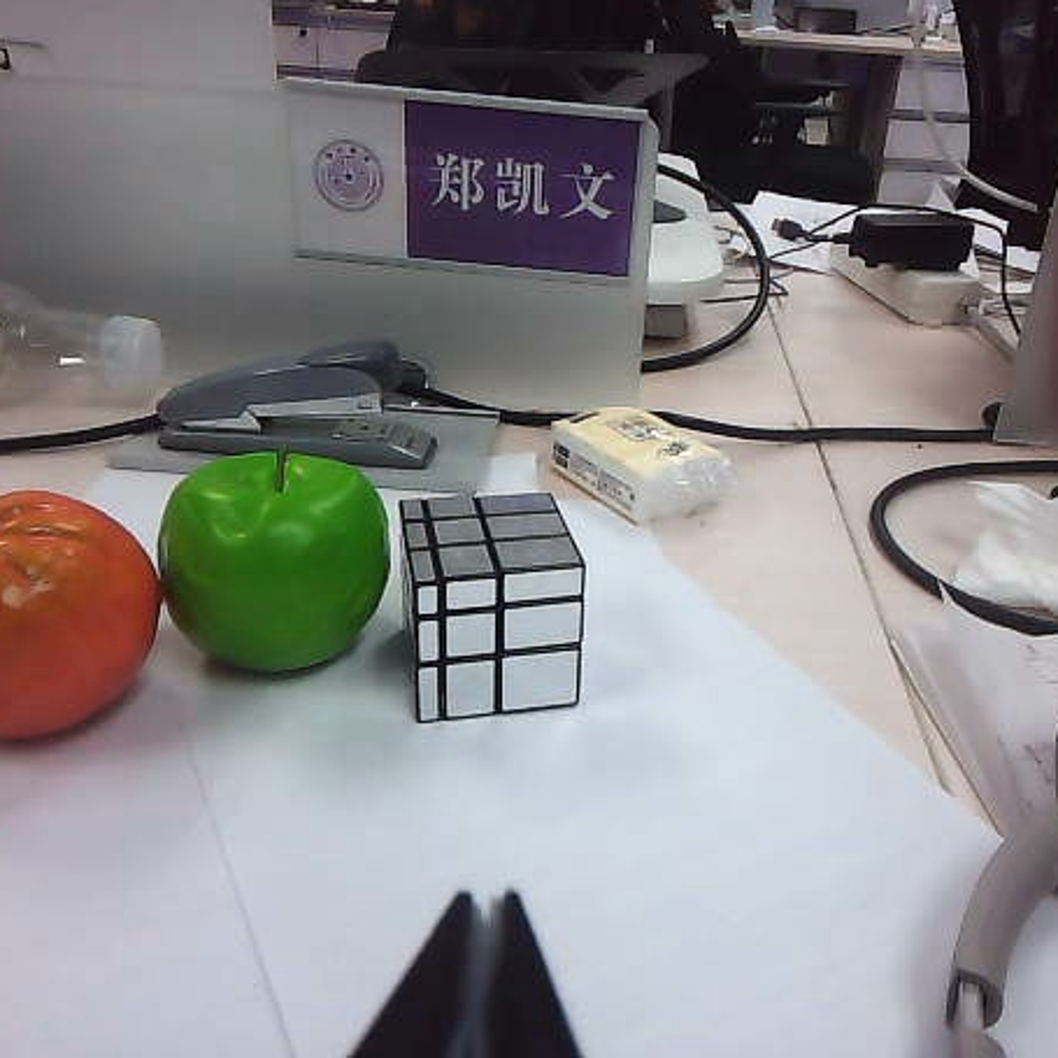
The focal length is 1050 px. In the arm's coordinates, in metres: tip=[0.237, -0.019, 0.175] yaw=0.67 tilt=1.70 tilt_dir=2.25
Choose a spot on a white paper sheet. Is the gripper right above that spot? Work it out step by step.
White paper sheet: at (596, 849)
Spot straight below the gripper: below the picture
Gap right in the picture ≈ 0.015 m
Gap up in the picture ≈ 0.175 m
Picture right, in the arm's axes = (cos(yaw), sin(yaw)) = (cos(0.67), sin(0.67)) = (0.784, 0.621)
Picture up, in the arm's axes = (-sin(yaw), cos(yaw)) = (-0.621, 0.784)
Move = gap right · picture right + gap up · picture up = 0.015 · (0.784, 0.621) + 0.175 · (-0.621, 0.784) = (-0.097, 0.147) m
New position = tip + move = (0.237, -0.019) + (-0.097, 0.147) = (0.140, 0.128) m
Distance to move = √((-0.097)² + 0.147²) = 0.176 m
Lined up (within 0.02 m)? 0.176 ≥ 0.02, so no
